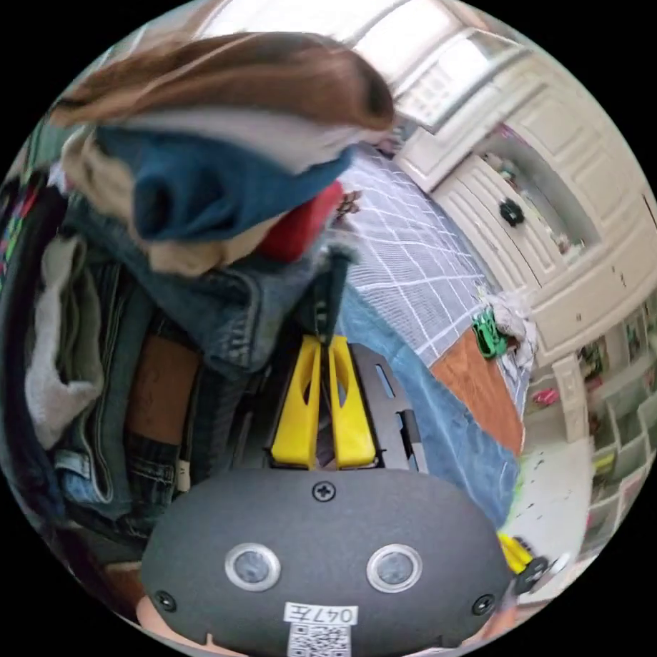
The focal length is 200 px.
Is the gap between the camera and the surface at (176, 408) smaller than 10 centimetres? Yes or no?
No
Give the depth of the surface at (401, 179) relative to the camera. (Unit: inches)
About 65.6 inches
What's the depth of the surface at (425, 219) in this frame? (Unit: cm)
About 135.1 centimetres
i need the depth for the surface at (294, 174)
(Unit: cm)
About 12.9 centimetres
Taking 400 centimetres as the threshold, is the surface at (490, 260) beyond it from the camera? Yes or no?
No
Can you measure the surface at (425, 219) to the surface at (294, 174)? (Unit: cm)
About 162.7 centimetres
